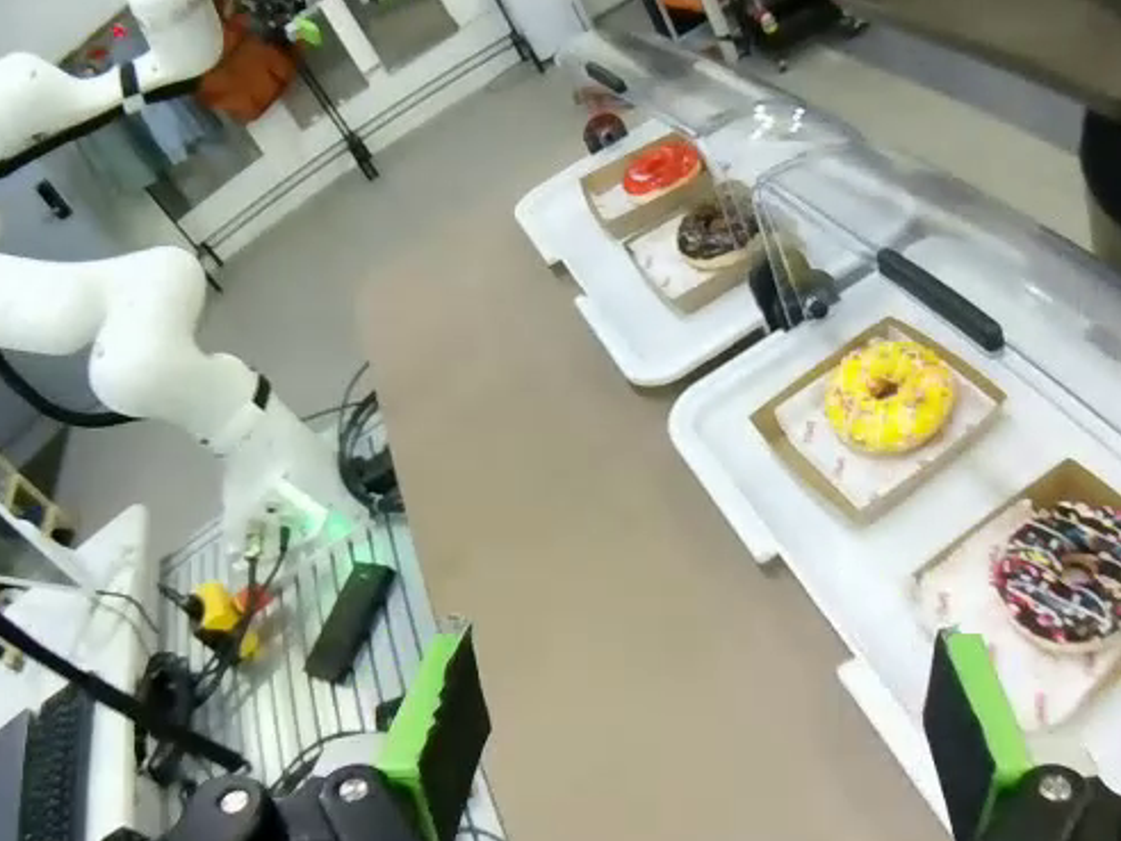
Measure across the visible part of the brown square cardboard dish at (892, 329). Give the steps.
Physical size ≈ 14.8 cm
Opposite edges: (800, 478), (956, 355)
Size in the image = √((956 - 800)² + (478 - 355)²) = 199 px
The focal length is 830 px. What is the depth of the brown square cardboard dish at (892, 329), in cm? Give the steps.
Depth = focal length × physical size / size in the image = 830 × 14.8 / 199 = 61.7 cm
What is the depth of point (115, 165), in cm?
340.8
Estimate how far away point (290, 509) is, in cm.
96.3
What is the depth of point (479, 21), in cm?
390.9
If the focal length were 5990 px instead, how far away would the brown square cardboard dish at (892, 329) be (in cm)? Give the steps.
Depth = focal length × physical size / size in the image = 5990 × 14.8 / 199 = 445.5 cm
